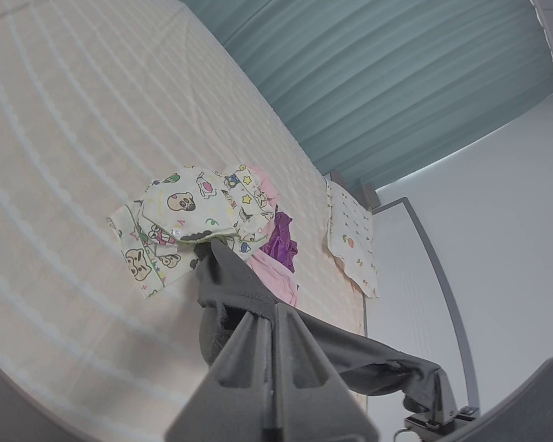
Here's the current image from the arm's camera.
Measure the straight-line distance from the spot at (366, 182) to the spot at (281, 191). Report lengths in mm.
1251 mm

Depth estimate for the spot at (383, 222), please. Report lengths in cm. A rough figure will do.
About 133 cm.

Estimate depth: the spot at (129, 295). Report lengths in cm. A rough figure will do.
26 cm from the camera.

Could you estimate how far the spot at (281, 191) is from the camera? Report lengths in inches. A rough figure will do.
Close to 31 in.

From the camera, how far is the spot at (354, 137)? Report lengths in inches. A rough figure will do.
That's 58 in.

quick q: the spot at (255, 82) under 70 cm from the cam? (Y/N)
N

